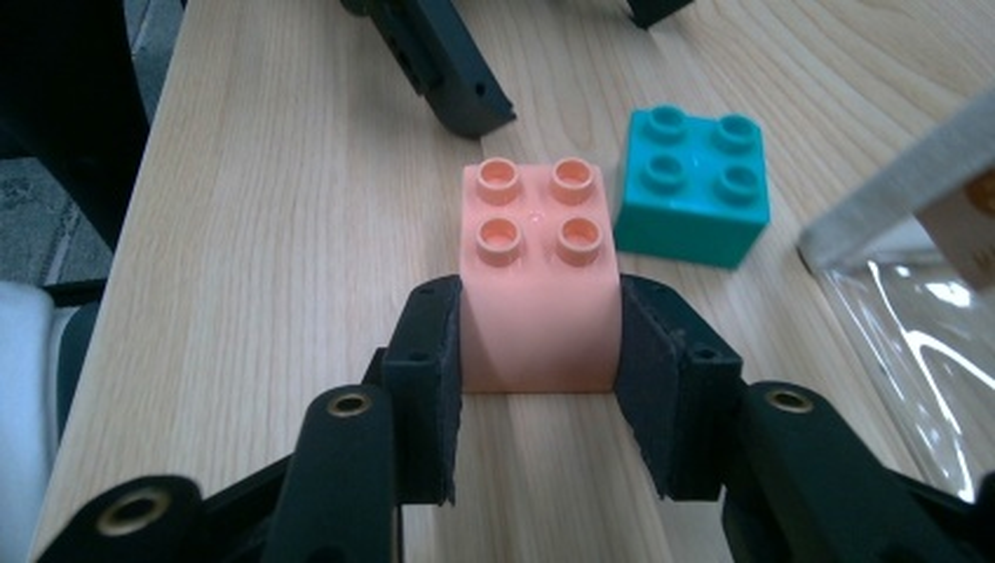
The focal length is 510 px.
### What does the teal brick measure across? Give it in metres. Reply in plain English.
0.030 m

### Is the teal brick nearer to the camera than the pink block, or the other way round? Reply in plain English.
the pink block

